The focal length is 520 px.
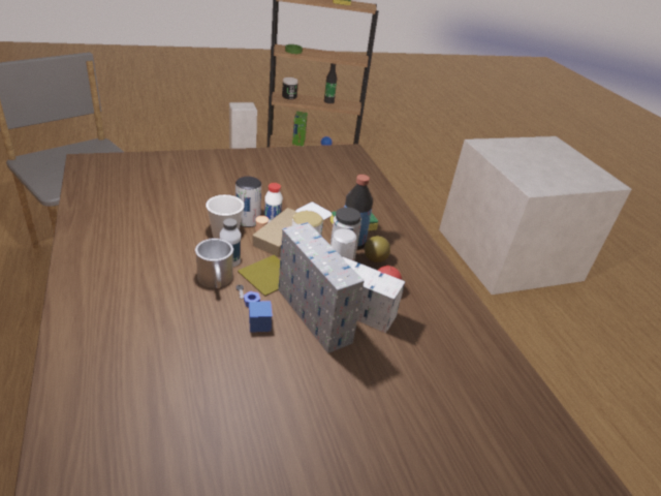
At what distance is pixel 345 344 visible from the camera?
1.085 m

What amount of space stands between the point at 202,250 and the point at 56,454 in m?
0.506

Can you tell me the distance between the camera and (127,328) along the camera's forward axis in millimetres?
1066

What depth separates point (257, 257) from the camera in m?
1.295

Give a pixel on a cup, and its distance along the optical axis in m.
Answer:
[223,208], 1.345 m

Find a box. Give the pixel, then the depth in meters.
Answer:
(319, 286), 1.024 meters

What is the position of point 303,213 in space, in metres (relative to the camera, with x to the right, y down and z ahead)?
(-0.067, -0.084, 1.277)

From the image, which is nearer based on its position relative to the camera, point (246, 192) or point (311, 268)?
point (311, 268)

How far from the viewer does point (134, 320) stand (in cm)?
108.4

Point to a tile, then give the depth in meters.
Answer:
(263, 275), 1.237 meters

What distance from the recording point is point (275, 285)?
1.212 m

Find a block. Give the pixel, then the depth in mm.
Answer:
(259, 316), 1070 mm

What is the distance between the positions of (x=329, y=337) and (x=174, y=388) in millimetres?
306

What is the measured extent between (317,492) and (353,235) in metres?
0.552

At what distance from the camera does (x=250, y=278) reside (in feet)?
4.013

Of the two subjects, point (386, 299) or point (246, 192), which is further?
point (246, 192)

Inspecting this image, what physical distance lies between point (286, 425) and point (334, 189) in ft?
2.780

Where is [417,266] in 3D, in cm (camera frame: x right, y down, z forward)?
(22.5, 4.7, 134.0)

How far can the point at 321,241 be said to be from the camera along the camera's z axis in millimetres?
1082

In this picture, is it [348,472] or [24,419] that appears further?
[24,419]

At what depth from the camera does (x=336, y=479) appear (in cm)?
85.1
